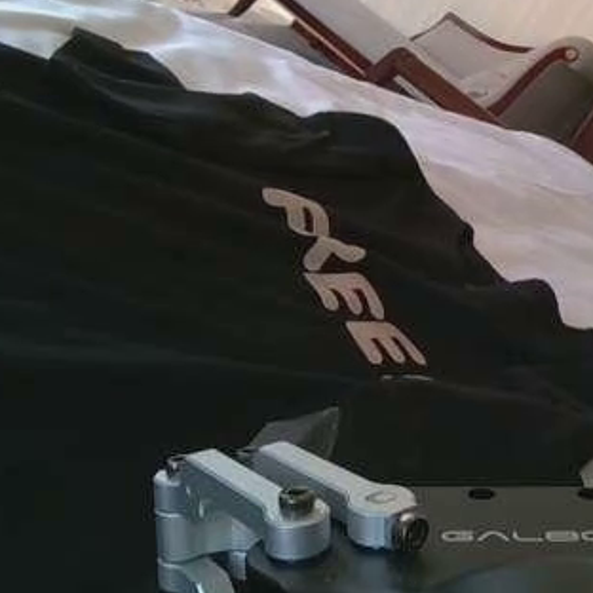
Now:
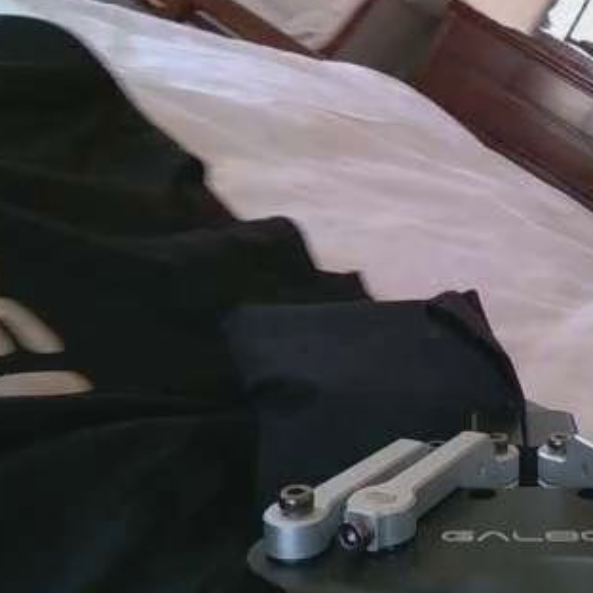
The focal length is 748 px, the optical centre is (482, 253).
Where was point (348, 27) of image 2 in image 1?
[515, 90]
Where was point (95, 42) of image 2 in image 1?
hidden
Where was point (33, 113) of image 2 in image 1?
[370, 186]
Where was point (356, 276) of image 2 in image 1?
out of view
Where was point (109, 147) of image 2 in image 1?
[414, 214]
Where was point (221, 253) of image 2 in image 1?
[506, 305]
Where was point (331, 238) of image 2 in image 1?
[560, 298]
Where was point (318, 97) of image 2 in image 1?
[523, 170]
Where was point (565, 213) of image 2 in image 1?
out of view
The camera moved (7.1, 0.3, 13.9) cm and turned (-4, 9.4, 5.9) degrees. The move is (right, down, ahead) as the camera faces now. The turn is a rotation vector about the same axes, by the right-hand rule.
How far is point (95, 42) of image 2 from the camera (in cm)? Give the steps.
Match in image 1: hidden, so can't triangulate
Depth ≈ 65.9 cm
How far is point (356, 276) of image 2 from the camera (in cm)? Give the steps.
Match in image 1: out of view, so can't triangulate
Depth ≈ 46.8 cm
